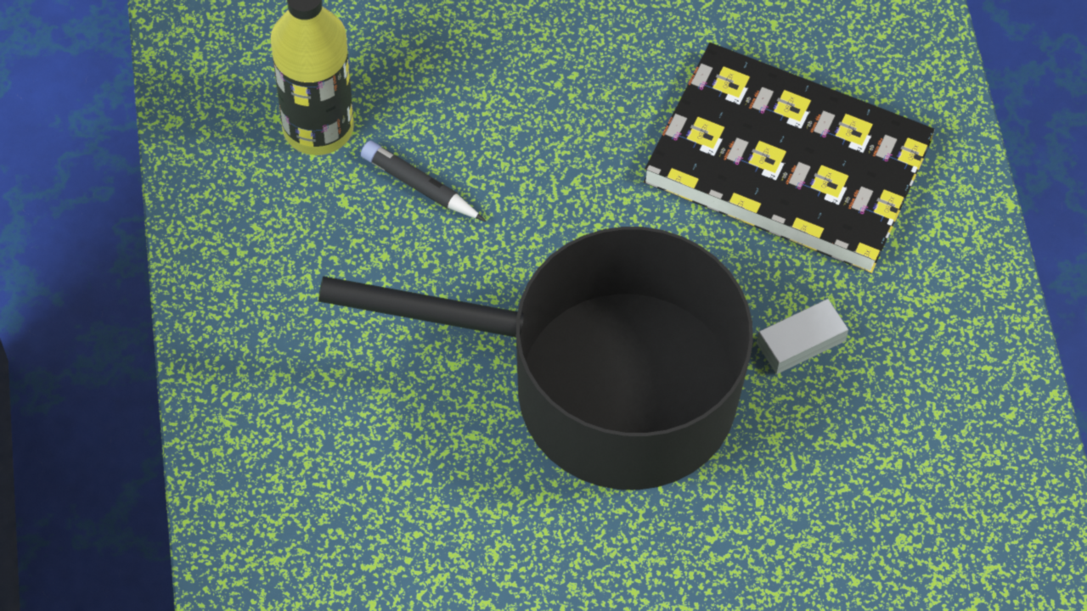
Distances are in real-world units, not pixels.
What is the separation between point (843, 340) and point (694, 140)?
9.25 inches

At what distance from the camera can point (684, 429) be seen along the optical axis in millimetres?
2135

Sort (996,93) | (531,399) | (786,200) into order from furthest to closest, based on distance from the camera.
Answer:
(996,93)
(786,200)
(531,399)

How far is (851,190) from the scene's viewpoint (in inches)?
92.42

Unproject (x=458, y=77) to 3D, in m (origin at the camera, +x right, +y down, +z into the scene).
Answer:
(-0.080, -0.214, 2.426)

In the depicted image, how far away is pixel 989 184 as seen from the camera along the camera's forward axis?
2.382 metres

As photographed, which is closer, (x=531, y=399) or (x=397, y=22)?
(x=531, y=399)

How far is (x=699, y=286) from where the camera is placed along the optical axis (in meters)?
2.260

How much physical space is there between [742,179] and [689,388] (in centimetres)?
21.0

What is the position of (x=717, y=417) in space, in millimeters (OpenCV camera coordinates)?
(145, 93, 2159)

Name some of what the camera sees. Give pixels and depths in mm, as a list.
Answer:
- bottle [312,78]: 2270 mm
- block [802,336]: 2277 mm

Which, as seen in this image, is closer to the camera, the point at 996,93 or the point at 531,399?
the point at 531,399

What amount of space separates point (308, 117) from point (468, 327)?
0.283 metres

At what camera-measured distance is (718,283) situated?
7.308 ft

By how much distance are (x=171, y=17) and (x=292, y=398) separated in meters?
0.423

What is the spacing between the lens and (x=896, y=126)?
7.811ft

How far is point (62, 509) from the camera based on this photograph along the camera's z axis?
3003 millimetres

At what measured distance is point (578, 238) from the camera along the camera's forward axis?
2.214m
